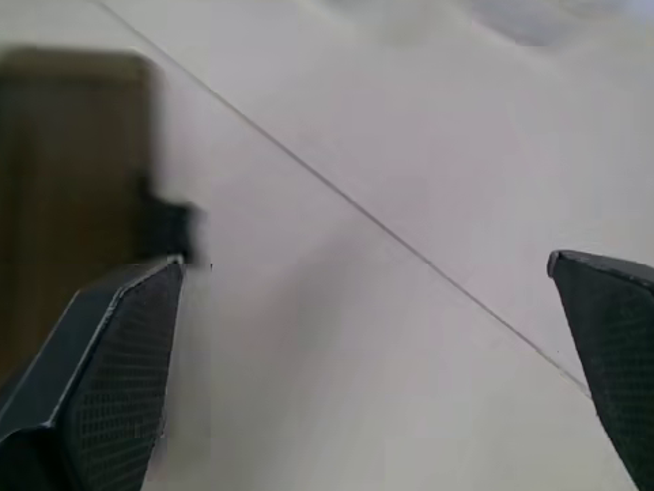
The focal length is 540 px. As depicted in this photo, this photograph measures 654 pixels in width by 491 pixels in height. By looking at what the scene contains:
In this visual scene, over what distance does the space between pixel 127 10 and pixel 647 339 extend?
339 millimetres

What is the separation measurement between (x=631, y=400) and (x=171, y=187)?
9.11 inches

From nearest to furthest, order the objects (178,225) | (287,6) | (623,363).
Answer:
(623,363), (178,225), (287,6)

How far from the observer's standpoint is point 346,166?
1.054 feet

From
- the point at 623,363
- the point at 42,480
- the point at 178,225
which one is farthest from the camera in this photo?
the point at 178,225

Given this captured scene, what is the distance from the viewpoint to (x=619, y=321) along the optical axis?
0.083m

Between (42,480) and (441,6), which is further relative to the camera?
(441,6)

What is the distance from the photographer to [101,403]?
0.064 meters

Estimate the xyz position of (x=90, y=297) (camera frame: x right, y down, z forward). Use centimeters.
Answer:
(-3.3, 0.7, 7.2)

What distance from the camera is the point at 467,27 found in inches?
16.96

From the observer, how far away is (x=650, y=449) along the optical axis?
0.075 metres

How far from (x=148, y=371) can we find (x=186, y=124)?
237mm

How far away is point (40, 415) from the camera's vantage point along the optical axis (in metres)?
0.055

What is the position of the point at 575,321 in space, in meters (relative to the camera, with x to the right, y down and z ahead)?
(0.044, 0.013, 0.097)

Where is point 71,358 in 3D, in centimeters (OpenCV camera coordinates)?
(-3.0, 1.3, 6.2)

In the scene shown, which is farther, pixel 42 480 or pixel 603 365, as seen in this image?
pixel 603 365

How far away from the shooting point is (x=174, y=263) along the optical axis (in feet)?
0.327

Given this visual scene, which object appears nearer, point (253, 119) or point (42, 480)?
point (42, 480)

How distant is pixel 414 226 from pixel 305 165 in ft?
0.238

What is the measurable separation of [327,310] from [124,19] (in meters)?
0.217

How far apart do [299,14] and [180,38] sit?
9.2cm

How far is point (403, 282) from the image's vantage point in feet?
0.966

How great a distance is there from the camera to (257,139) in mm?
307
